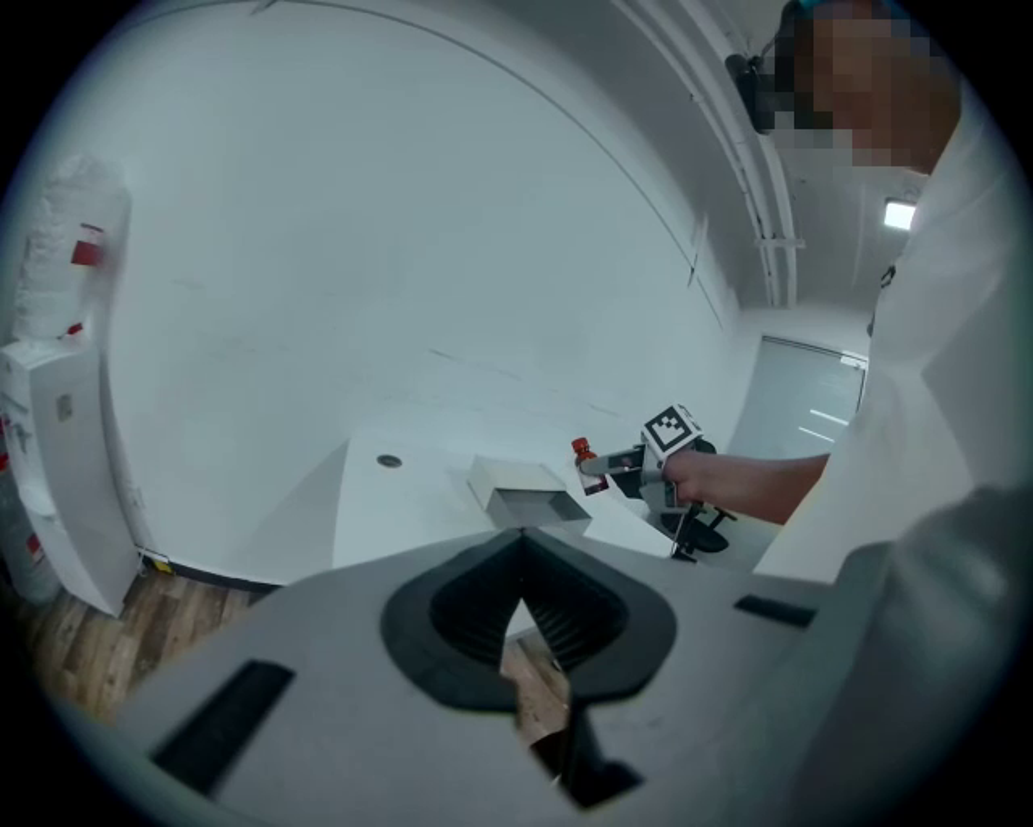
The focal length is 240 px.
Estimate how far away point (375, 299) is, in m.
0.523
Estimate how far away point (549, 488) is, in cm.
59.8
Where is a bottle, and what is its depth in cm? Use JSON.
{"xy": [593, 482], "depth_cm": 39.9}
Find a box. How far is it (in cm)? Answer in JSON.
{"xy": [531, 504], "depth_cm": 60.3}
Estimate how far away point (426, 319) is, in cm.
60.8
